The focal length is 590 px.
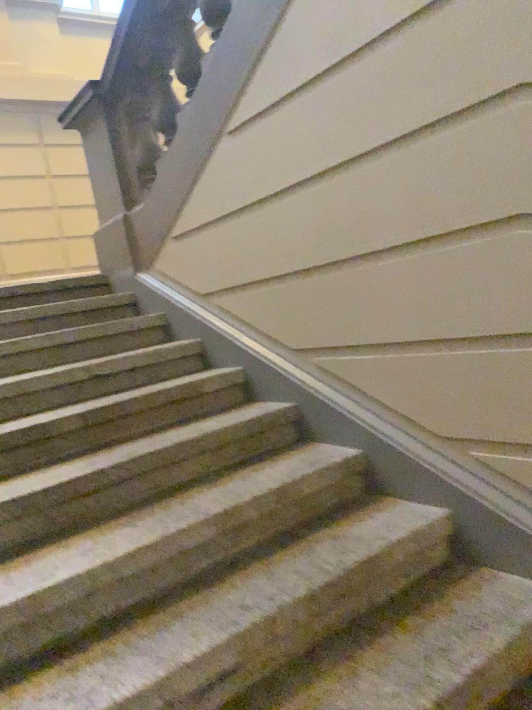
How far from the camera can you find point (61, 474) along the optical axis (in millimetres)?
1845

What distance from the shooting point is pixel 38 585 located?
1.44 m

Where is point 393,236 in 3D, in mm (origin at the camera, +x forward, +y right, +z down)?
(1838, 400, -346)

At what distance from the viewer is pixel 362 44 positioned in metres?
1.79

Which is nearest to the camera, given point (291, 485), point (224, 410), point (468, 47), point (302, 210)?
point (468, 47)

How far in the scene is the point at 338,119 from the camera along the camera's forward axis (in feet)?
6.34

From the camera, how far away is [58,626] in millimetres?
1415

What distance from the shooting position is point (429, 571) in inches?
67.7

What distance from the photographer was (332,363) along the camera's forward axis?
7.16ft

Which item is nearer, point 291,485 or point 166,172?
point 291,485

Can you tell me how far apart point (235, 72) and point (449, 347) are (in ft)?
4.58

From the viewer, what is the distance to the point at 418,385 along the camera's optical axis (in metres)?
1.87

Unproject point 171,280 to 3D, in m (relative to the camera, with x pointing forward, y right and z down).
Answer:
(3.11, -0.49, -0.35)

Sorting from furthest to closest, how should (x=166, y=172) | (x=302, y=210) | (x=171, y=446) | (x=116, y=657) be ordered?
1. (x=166, y=172)
2. (x=302, y=210)
3. (x=171, y=446)
4. (x=116, y=657)

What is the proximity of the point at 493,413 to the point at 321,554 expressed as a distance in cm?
63

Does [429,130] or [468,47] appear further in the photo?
[429,130]

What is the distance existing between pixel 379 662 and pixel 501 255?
1.05 m

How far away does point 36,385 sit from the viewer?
2.41m

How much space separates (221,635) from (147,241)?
2.31 metres

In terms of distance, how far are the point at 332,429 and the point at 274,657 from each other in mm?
923

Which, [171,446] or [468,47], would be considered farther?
[171,446]

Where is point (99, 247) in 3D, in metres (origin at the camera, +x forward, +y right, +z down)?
(3.60, -1.00, -0.61)

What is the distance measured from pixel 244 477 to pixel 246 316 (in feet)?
2.71
